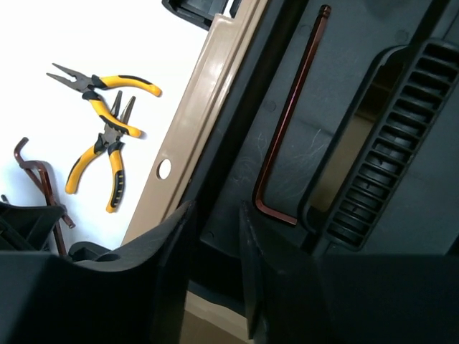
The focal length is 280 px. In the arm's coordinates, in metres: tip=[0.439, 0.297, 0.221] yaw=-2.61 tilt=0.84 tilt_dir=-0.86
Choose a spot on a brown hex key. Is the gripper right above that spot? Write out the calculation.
Brown hex key: at (325, 10)
Going straight down, the gripper lands at: (240, 190)
Gap right in the image ≈ 0.061 m
Gap up in the image ≈ 0.131 m
Image right, in the arm's axes = (cos(yaw), sin(yaw)) = (cos(-2.61), sin(-2.61)) = (-0.862, -0.507)
Image up, in the arm's axes = (-sin(yaw), cos(yaw)) = (0.507, -0.862)
Move = gap right * image right + gap up * image up = 0.061 * (-0.862, -0.507) + 0.131 * (0.507, -0.862) = (0.014, -0.144) m
Goal = tip + move = (0.439, 0.297) + (0.014, -0.144) = (0.453, 0.153) m
Distance to move = sqrt(0.014^2 + (-0.144)^2) = 0.145 m
Lined up (within 0.02 m)? 0.145 >= 0.02, so no
